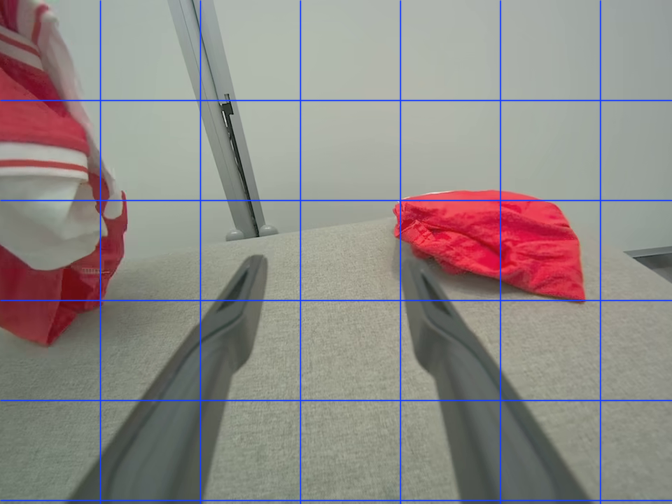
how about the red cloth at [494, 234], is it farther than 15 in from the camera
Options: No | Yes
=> No
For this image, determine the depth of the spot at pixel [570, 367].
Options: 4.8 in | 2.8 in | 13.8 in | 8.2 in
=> 8.2 in
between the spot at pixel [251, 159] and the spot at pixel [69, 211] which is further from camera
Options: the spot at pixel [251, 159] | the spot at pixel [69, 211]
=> the spot at pixel [251, 159]
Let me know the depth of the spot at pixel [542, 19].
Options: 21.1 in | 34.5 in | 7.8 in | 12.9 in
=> 21.1 in
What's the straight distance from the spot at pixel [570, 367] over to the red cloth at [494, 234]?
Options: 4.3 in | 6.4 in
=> 4.3 in
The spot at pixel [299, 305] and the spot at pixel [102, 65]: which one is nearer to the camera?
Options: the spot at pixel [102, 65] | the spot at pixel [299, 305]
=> the spot at pixel [299, 305]
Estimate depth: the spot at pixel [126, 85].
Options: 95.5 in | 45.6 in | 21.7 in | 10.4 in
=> 21.7 in
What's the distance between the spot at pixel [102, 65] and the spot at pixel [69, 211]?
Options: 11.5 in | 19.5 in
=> 19.5 in
